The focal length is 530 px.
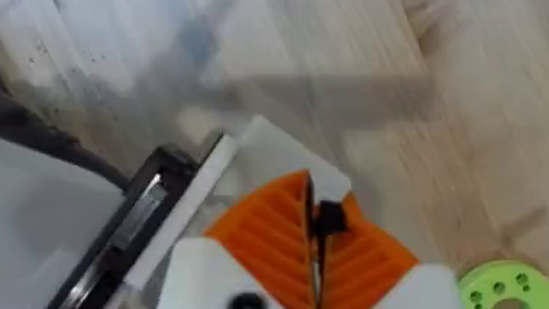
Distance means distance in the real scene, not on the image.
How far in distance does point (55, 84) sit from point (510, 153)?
1.136ft

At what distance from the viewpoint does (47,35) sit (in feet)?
1.297

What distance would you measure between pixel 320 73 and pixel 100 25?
0.162m

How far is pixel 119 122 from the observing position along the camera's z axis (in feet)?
1.319

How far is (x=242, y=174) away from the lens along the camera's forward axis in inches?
8.72

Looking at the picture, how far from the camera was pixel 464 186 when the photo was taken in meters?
0.406

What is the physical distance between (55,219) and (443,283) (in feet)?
0.434

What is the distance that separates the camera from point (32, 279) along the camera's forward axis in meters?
0.191

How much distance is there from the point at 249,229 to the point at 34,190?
0.233ft

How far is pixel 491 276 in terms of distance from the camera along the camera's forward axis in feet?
1.295

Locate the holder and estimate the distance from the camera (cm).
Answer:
(180, 198), 21.3 cm

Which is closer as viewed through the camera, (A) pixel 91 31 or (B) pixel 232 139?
(B) pixel 232 139

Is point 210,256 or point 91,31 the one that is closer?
point 210,256

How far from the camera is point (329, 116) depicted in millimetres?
401

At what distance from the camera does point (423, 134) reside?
1.318ft

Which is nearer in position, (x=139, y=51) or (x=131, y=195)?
(x=131, y=195)

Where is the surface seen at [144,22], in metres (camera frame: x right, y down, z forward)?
(-0.093, -0.095, 0.394)

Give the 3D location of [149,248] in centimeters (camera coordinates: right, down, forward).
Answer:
(-4.9, 3.7, 21.2)
